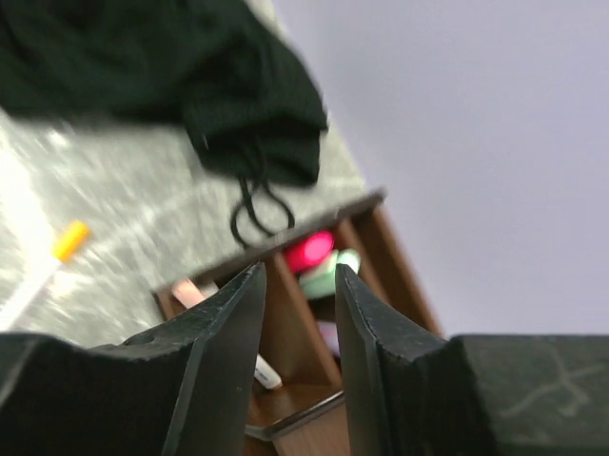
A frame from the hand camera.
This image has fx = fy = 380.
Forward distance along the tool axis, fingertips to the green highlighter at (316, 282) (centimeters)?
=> 4.5 centimeters
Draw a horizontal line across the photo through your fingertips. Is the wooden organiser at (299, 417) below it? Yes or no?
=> yes
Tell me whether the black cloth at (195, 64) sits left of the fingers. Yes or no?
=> yes
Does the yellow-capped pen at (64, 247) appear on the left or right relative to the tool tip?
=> left
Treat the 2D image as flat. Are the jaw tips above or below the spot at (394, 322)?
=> above
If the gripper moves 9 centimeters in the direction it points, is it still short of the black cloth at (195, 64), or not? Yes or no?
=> yes
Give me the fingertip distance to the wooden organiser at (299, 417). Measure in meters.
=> 0.123 meters
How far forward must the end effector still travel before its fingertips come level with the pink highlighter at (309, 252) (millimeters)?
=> 57 millimeters
